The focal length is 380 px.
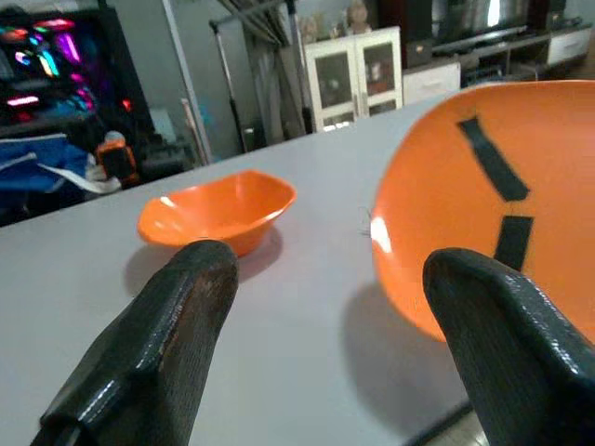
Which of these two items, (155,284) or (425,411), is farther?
(425,411)

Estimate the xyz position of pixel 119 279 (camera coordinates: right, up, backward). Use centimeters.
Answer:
(-19.9, -6.0, -41.6)

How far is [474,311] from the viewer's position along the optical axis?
0.259ft

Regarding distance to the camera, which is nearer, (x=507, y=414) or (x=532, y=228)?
(x=507, y=414)

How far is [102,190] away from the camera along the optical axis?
78.5 centimetres

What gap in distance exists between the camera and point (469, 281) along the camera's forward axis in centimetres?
8.1

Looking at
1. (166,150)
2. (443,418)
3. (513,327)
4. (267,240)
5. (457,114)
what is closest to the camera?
(513,327)

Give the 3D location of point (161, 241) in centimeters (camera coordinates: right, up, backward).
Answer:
(-14.4, -1.7, -39.2)

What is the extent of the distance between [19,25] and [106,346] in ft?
4.22

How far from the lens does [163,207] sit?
0.46 m

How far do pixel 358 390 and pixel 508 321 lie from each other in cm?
19.5

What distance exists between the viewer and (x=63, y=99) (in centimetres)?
107.3

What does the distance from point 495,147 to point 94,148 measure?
924 mm

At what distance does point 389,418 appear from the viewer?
221 millimetres

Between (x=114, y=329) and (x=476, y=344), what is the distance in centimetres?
7.0

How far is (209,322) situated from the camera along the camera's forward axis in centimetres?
8.3

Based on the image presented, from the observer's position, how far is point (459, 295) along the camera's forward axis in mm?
86

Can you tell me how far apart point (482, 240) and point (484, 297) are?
20.1 cm

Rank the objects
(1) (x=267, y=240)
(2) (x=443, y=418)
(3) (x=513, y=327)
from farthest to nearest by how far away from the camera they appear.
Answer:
(1) (x=267, y=240) → (2) (x=443, y=418) → (3) (x=513, y=327)

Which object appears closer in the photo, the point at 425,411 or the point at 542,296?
the point at 542,296

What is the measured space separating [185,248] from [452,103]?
25.7 cm

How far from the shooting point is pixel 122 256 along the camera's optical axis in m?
0.46

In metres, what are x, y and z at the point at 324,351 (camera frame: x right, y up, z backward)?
(0.018, -0.092, -0.274)
